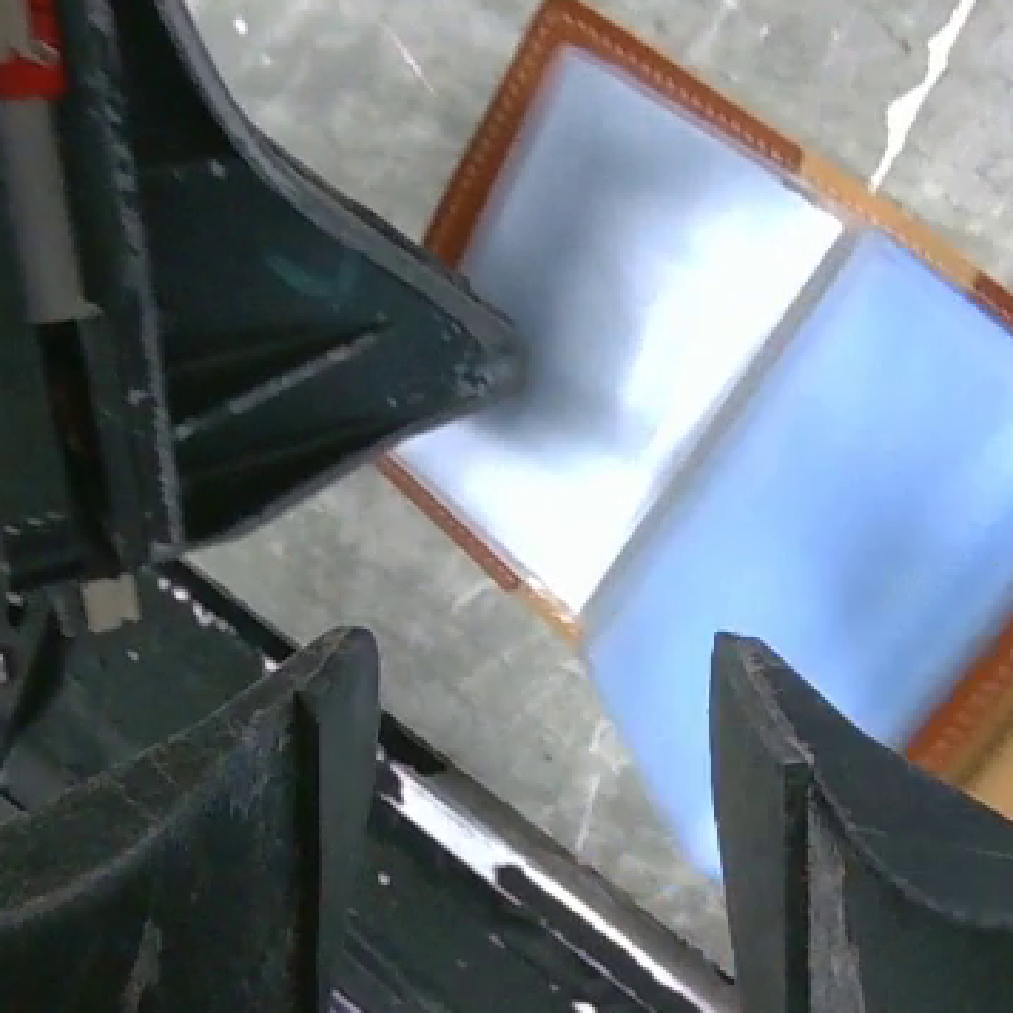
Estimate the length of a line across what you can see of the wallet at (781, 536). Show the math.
Physical size ≈ 10.9 cm
Edge pixels: (636, 756), (965, 261)
Size in pixels = √((965 − 636)² + (756 − 261)²) = 594 px
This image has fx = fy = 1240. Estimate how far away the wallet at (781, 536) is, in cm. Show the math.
Distance = focal length × physical size ÷ size in pixels = 1240 × 10.9 ÷ 594 = 22.8 cm
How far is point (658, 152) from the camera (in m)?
0.23
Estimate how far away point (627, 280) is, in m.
0.23
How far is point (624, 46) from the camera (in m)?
0.22
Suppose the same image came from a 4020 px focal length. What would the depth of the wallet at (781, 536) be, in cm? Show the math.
Distance = focal length × physical size ÷ size in pixels = 4020 × 10.9 ÷ 594 = 73.8 cm
